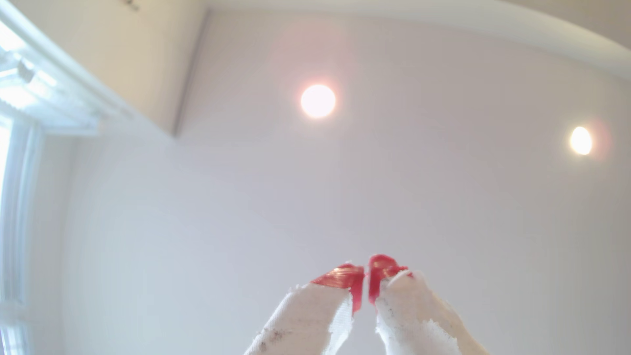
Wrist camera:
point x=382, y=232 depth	43.0 in
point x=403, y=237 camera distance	42.8 in
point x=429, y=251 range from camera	42.5 in
